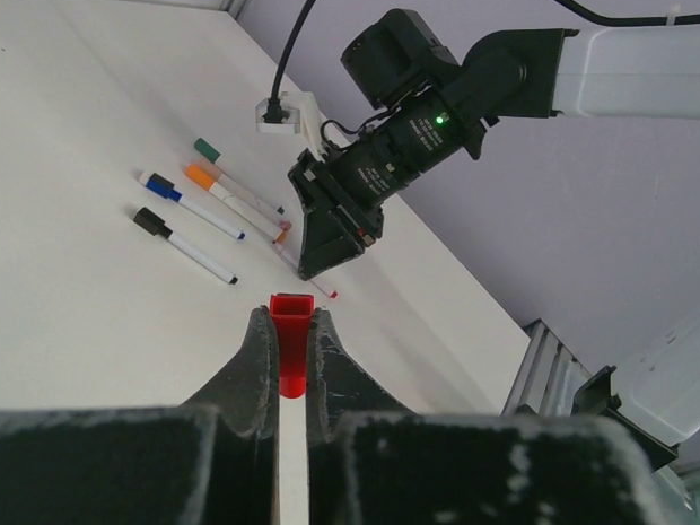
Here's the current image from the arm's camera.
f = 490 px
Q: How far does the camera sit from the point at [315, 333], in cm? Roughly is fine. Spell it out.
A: twelve centimetres
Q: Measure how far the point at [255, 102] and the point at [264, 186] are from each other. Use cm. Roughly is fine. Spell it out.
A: seventeen centimetres
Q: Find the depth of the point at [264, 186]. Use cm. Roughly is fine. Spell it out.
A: fifty-five centimetres
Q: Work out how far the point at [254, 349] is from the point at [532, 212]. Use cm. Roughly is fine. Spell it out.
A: sixty-nine centimetres
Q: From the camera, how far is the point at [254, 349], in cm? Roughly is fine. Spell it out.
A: eleven centimetres
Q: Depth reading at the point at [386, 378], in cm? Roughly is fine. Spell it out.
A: forty-nine centimetres
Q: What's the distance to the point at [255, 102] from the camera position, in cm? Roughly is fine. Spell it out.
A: sixty-six centimetres
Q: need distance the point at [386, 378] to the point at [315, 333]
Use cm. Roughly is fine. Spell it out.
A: thirty-eight centimetres
